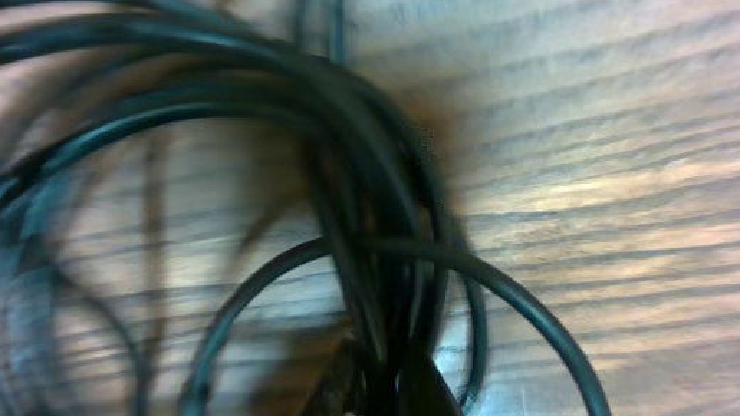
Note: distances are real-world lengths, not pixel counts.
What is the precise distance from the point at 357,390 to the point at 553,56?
0.085 m

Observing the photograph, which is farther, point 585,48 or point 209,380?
point 209,380

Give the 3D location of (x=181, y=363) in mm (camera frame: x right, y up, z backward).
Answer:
(-50, -41, -128)

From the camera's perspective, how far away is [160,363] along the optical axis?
5.06 inches

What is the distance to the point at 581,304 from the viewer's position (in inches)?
4.83

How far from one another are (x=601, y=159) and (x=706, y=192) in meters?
0.030

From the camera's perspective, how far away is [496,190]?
0.375 ft

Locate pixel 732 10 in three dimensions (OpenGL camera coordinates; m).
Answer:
(0.085, 0.046, -0.102)

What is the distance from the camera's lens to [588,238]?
0.385 ft

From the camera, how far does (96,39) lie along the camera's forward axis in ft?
0.342

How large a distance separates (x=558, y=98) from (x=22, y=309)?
0.145 meters

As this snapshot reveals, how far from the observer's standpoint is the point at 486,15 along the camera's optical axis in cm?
10.3

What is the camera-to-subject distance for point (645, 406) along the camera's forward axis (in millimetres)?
131

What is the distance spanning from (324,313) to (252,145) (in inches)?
1.85

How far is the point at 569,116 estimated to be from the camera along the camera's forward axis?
0.109 metres

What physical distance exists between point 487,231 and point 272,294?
0.058 metres

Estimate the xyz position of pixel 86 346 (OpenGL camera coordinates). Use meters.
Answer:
(-0.074, -0.036, -0.127)

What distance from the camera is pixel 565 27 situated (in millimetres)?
103

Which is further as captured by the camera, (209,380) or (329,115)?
(209,380)

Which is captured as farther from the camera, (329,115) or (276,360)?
(276,360)

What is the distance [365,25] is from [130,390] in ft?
0.375
